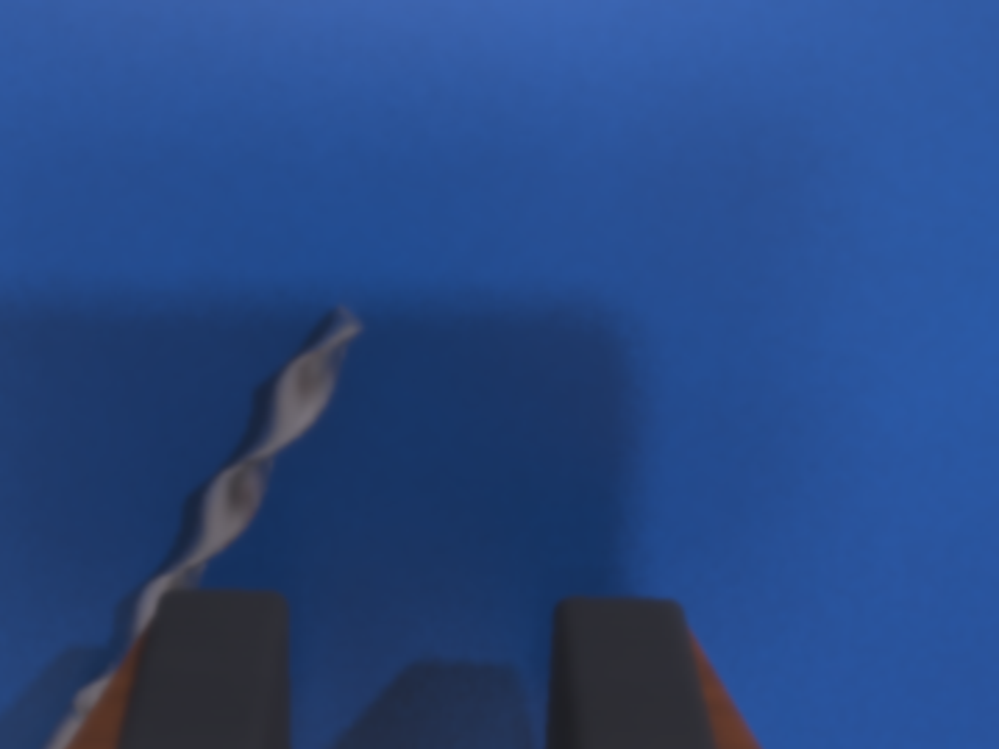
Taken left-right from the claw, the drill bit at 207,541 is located 0.5 in left.
